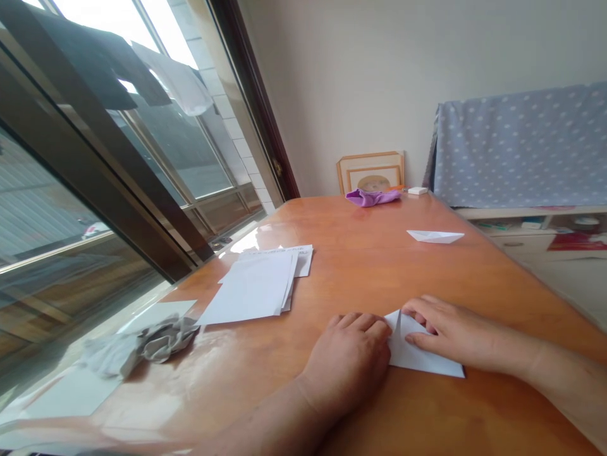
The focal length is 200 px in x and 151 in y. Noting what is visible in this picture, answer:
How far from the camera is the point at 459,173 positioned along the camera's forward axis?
1.083 meters

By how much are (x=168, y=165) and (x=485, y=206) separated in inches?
115.25

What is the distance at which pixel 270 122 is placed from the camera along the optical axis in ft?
4.092

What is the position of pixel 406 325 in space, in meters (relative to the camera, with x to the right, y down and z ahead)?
(0.158, 0.201, 0.279)

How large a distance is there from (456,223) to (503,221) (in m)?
1.076

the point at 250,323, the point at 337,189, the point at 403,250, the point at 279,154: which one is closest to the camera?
the point at 250,323

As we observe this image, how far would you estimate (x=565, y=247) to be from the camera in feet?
3.496

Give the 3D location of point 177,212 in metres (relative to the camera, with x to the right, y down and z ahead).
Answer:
(-0.384, -0.061, 0.747)

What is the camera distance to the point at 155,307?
527mm

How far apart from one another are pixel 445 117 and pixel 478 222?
2.997 ft

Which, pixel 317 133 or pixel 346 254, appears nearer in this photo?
pixel 346 254

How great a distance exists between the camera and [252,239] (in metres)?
3.021

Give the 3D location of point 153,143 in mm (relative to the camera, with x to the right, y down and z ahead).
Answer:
(-1383, -1064, 2341)

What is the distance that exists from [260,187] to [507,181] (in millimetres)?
1654

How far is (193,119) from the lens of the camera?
2659 millimetres

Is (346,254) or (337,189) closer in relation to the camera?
(346,254)

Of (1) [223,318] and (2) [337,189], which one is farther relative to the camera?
(2) [337,189]

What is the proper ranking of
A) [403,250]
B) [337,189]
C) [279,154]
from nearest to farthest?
[403,250]
[279,154]
[337,189]

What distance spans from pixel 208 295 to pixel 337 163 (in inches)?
54.00

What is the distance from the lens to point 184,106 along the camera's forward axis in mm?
2023

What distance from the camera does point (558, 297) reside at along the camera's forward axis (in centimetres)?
25.5

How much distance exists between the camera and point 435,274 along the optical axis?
0.371 metres

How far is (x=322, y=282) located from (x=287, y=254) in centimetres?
17.4
